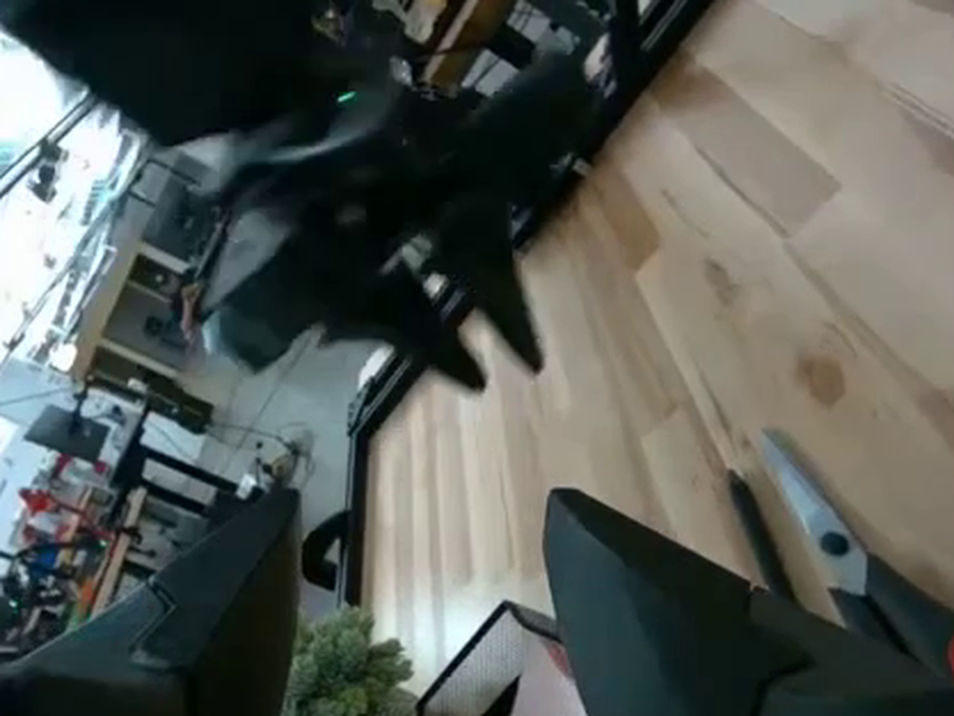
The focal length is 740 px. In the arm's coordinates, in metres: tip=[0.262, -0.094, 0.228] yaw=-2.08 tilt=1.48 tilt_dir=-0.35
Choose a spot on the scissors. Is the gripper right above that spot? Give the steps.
Scissors: at (893, 611)
Where the gripper would land: right of the image
Gap right in the image ≈ -0.029 m
Gap up in the image ≈ 0.119 m
Image right, in the arm's axes = (cos(yaw), sin(yaw)) = (cos(-2.08), sin(-2.08)) = (-0.487, -0.873)
Image up, in the arm's axes = (-sin(yaw), cos(yaw)) = (0.873, -0.487)
Move = gap right × image right + gap up × image up = -0.029 × (-0.487, -0.873) + 0.119 × (0.873, -0.487) = (0.118, -0.033) m
New position = tip + move = (0.262, -0.094) + (0.118, -0.033) = (0.380, -0.127) m
Length of the move = √(0.118² + (-0.033)²) = 0.123 m
Lined up (within 0.02 m)? 0.123 ≥ 0.02, so no
